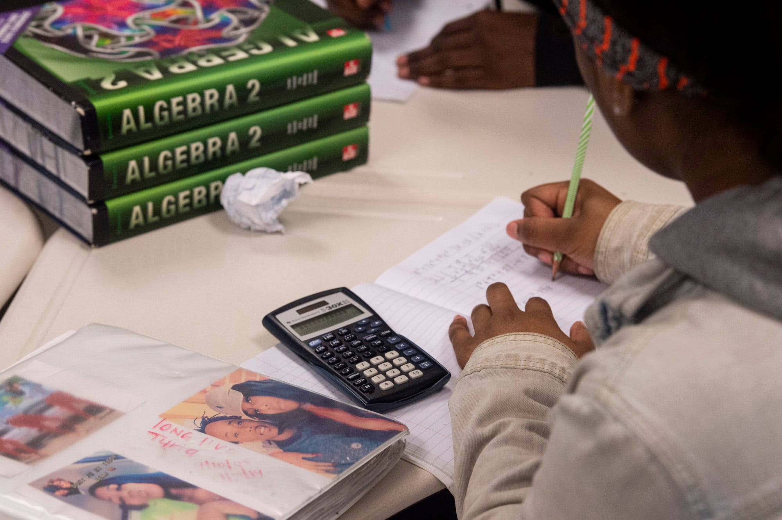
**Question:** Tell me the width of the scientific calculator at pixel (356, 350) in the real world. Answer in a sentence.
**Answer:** My estimate is 68 millimetres.

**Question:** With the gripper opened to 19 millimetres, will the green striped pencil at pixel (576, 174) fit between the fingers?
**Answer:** Yes.

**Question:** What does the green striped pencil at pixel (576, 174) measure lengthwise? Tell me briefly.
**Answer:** About 179 millimetres, I think.

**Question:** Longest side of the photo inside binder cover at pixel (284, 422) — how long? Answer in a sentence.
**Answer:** It's about 167 millimetres long.

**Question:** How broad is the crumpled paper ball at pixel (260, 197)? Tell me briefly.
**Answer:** About 90 millimetres, judging by the image.

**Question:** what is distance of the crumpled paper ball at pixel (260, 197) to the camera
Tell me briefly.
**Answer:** Close to 1159 millimetres.

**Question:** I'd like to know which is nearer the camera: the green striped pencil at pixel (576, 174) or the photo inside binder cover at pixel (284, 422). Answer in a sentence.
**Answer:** It's the photo inside binder cover.

